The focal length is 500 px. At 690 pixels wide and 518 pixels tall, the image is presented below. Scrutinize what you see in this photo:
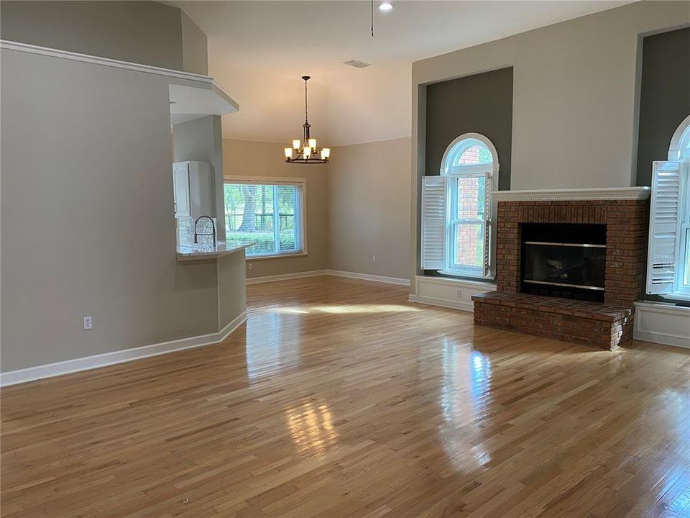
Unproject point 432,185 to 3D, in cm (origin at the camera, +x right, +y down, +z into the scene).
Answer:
(126, -106, 716)

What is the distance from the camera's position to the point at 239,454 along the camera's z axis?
2.92m

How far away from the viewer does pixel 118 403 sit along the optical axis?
3715 mm

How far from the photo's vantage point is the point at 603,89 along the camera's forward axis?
5.35 metres

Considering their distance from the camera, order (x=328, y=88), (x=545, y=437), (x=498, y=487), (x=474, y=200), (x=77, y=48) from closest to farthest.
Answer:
(x=498, y=487), (x=545, y=437), (x=77, y=48), (x=474, y=200), (x=328, y=88)

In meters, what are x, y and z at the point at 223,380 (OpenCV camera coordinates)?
(-1.02, 1.02, 4.18)

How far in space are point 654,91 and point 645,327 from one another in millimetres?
2442

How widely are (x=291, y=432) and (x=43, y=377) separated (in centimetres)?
244

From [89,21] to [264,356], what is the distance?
3.40m

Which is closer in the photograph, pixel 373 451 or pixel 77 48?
pixel 373 451

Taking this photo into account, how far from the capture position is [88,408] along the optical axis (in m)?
3.62

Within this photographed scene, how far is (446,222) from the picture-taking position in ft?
23.2

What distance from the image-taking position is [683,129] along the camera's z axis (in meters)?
4.91

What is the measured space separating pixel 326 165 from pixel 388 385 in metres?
7.20

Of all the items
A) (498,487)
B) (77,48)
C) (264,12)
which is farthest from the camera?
(264,12)

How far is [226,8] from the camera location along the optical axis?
5.02 m

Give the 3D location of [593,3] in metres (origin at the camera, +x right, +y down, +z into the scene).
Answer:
(2.54, -2.61, 5.09)

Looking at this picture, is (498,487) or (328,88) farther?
(328,88)

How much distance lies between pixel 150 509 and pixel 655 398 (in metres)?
3.50

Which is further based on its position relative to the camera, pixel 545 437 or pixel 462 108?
pixel 462 108

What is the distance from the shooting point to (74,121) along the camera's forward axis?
4.27 m

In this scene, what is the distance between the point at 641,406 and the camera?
3564mm

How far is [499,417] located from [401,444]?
802 mm
